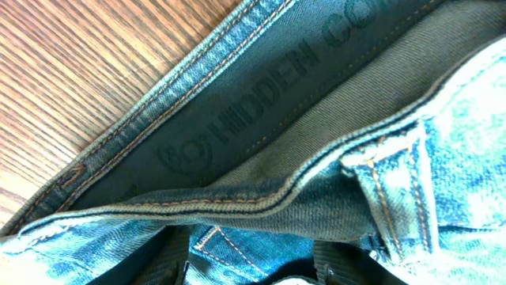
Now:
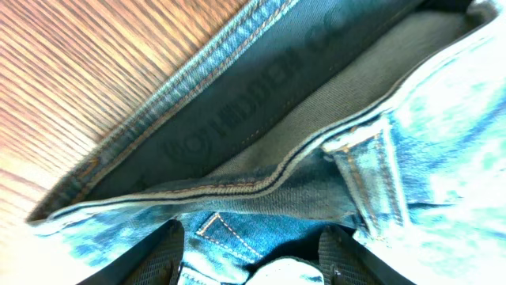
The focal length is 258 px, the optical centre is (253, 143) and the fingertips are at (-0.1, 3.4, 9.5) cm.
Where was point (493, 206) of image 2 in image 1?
out of view
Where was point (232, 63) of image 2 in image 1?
[236, 59]
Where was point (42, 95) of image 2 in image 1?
[20, 96]
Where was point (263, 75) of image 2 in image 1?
[272, 73]
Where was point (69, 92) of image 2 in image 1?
[50, 92]
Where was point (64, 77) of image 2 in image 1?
[44, 75]
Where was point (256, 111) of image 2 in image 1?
[263, 114]
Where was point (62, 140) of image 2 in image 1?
[44, 147]
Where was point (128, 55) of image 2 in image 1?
[116, 51]
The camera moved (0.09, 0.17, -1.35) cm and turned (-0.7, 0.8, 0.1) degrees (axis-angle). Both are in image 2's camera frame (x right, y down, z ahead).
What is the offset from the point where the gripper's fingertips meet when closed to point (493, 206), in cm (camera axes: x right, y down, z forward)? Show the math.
In image 1: out of view, so can't triangulate
Depth by eye ~ 8.3 cm
Right of the camera = (x - centre x) * depth / focal length = (493 - 253) * 8.3 / 258 = 7.7 cm
Down from the camera = (y - centre y) * depth / focal length = (206 - 143) * 8.3 / 258 = 2.0 cm
From the fingertips = (right, down, depth) - fingertips = (7.7, 2.0, 8.3) - (-0.1, 3.4, 9.5) = (7.8, -1.4, -1.2) cm
Between the fingers? no
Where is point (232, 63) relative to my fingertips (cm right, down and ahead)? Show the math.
In image 1: (236, 59)
Lens distortion: small
With the camera's turn undone = (236, 59) rotated by (0.7, -0.8, -0.1) degrees = (232, 55)
Shift in y = 55 - 63 = -8 px, too small to triangulate
Depth by eye ~ 9.7 cm
Right of the camera = (x - centre x) * depth / focal length = (232 - 253) * 9.7 / 258 = -0.8 cm
Down from the camera = (y - centre y) * depth / focal length = (63 - 143) * 9.7 / 258 = -3.0 cm
From the fingertips = (right, down, depth) - fingertips = (-0.8, -3.0, 9.7) - (-0.1, 3.4, 9.5) = (-0.7, -6.4, 0.2) cm
Between the fingers? no
